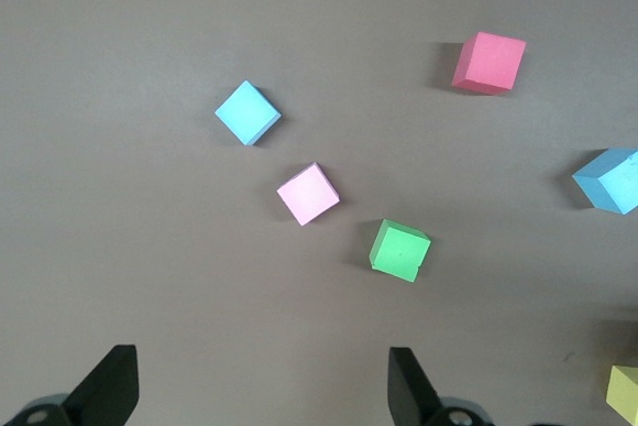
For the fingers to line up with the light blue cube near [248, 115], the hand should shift 4.5 cm left.
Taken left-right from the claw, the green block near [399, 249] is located 15.8 cm right.
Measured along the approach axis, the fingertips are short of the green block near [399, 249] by 40.8 cm.
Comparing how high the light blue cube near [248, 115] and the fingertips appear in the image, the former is higher.
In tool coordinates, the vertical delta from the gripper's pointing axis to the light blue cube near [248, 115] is 15.2 cm up.
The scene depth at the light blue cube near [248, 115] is 56.1 cm.
